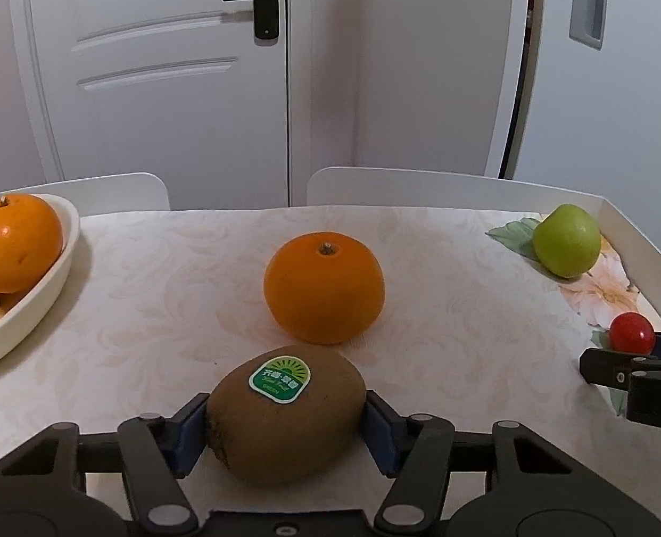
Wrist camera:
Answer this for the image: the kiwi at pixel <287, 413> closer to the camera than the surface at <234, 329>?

yes

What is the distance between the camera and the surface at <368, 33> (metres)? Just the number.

0.839

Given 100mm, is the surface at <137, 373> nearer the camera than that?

no

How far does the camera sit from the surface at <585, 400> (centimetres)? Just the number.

16.9

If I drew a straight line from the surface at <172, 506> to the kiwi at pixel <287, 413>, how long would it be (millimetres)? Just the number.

61

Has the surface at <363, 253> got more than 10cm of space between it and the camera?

yes

